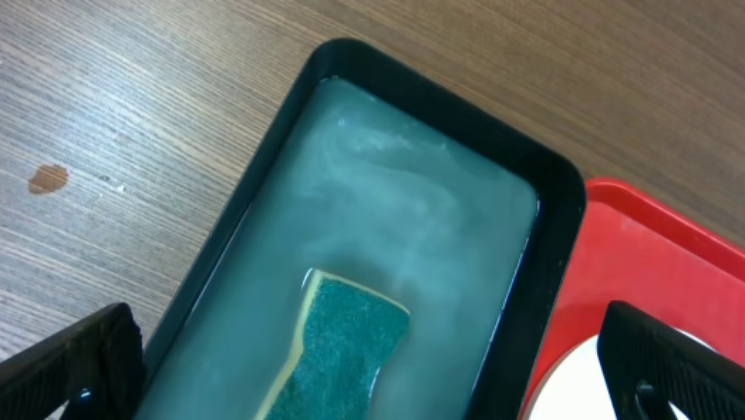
Should the TCP slide left or right to align with the green sponge at (343, 356)? Left
Does the hand have to go higher or lower in its camera image to point at the green sponge at (343, 356)? Down
How far is the green sponge at (343, 356) beyond where the jaws currently end, along the gripper axis? 10.0 centimetres
